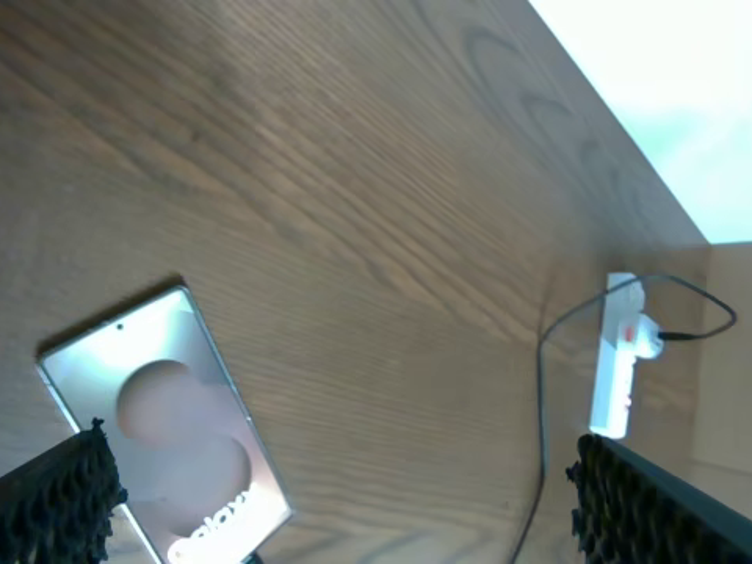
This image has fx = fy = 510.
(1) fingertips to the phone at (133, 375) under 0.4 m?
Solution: yes
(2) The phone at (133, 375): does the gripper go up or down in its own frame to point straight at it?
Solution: down
